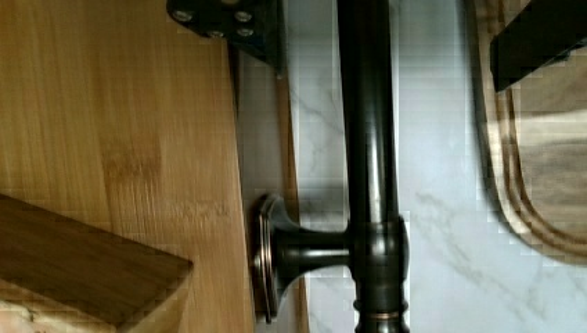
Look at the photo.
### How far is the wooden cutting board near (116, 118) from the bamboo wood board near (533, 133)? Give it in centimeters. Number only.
21.0

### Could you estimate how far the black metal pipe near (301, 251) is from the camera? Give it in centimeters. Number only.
18.4

